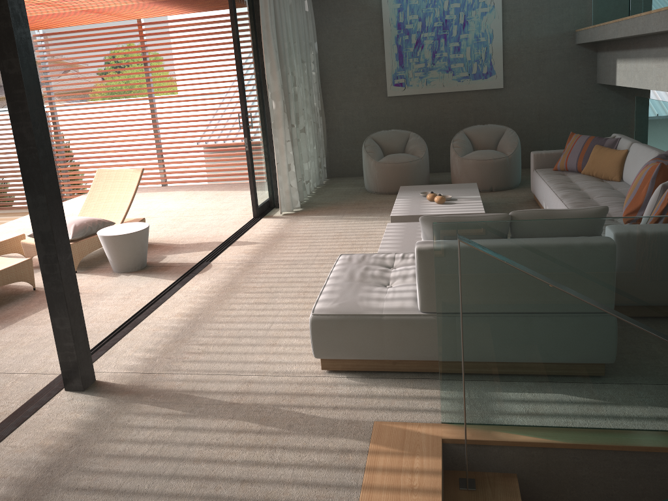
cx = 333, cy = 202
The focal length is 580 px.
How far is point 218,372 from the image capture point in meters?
3.37

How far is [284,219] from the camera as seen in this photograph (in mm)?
6878

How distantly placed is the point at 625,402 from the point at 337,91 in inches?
280

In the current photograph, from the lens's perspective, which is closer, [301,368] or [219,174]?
[301,368]

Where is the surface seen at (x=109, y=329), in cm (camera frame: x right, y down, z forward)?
(-163, 92, 417)

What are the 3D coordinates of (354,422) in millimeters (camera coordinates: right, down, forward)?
(99, 1065, 2786)

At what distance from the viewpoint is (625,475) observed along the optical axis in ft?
8.20

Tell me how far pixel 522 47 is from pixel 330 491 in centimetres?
749

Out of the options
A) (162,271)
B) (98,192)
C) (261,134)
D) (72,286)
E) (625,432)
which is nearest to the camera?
(625,432)

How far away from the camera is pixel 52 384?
3388 millimetres

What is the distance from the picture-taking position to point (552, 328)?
8.27 ft

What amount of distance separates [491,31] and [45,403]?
293 inches

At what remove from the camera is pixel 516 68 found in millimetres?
8479

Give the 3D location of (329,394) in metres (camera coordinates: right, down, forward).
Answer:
(-0.03, 1.02, 3.05)

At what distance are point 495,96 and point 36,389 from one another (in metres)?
7.20

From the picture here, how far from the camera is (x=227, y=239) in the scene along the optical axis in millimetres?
6238

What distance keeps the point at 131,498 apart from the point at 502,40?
25.5 feet

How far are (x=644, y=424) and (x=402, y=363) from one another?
118cm

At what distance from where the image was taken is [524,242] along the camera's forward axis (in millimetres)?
2455

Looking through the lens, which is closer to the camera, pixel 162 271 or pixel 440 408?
pixel 440 408

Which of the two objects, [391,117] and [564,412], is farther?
[391,117]

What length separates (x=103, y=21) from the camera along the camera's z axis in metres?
9.29

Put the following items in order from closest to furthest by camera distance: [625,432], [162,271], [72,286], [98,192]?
[625,432] < [72,286] < [162,271] < [98,192]
